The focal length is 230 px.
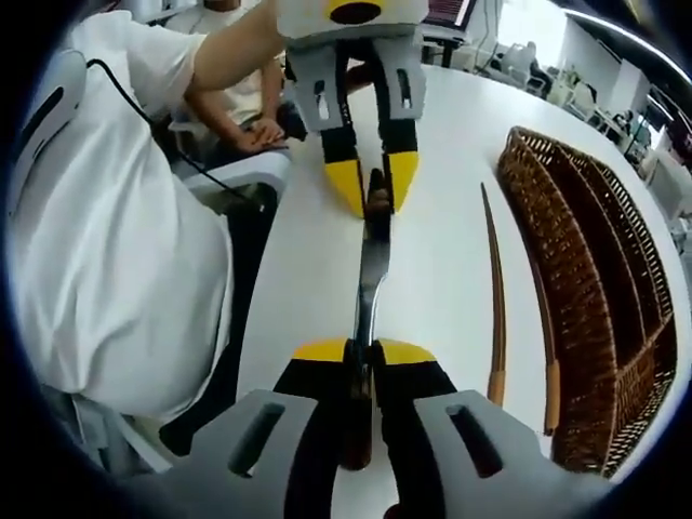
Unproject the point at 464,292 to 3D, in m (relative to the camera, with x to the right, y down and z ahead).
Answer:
(0.068, 0.033, 0.135)

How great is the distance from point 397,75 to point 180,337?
0.280 meters

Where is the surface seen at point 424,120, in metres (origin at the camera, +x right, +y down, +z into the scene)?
(0.086, -0.160, 0.264)

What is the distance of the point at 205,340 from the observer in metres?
0.194

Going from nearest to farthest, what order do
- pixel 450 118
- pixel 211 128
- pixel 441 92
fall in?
pixel 450 118
pixel 441 92
pixel 211 128

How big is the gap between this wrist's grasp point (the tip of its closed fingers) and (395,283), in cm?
3.4

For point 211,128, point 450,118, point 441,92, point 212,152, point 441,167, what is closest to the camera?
point 441,167

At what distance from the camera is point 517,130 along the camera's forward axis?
17.4 cm

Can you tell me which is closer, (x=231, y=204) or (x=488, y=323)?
(x=488, y=323)

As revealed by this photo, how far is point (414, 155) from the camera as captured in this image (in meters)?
0.140

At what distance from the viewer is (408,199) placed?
0.180 metres

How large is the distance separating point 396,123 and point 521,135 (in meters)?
0.167

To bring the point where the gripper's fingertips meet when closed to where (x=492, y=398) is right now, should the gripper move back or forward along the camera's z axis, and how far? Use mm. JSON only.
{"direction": "back", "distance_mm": 34}

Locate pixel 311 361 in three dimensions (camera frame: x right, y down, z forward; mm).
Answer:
(-20, 50, 85)

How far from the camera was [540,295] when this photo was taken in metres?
0.130

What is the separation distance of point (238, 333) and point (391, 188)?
23.0 centimetres

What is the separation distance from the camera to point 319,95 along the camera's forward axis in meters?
0.117

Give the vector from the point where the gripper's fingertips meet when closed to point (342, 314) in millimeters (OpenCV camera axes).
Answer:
(-21, -13, 1)

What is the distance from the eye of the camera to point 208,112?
46.8 centimetres

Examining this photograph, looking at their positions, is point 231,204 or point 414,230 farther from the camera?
point 231,204

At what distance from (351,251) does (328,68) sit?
119mm

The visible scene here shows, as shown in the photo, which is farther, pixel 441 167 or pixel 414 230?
pixel 441 167

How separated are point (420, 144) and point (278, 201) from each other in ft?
0.820

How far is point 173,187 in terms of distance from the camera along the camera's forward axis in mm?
179

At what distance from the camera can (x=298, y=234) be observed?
0.526ft

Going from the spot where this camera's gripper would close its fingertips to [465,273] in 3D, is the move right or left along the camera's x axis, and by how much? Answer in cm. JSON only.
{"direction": "right", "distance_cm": 6.0}

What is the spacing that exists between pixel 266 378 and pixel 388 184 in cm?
14.8
